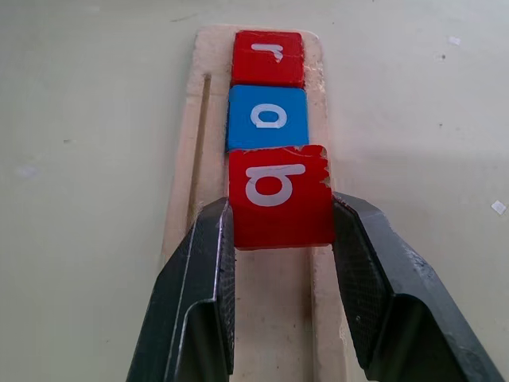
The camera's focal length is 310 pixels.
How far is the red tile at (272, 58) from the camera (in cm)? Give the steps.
Physical size ≈ 2.9 cm
Opposite edges: (233, 57), (303, 59)
Size in the image = √((303 - 233)² + (59 - 57)²) = 70 px
Distance = focal length × physical size / size in the image = 310 × 2.9 / 70 = 12.8 cm
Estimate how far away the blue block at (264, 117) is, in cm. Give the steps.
Physical size ≈ 2.9 cm
Opposite edges: (229, 117), (306, 117)
Size in the image = 306 - 229 = 77 px
Distance = focal length × physical size / size in the image = 310 × 2.9 / 77 = 11.7 cm
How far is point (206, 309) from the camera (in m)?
0.059
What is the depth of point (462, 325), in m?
0.055
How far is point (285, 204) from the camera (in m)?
0.092
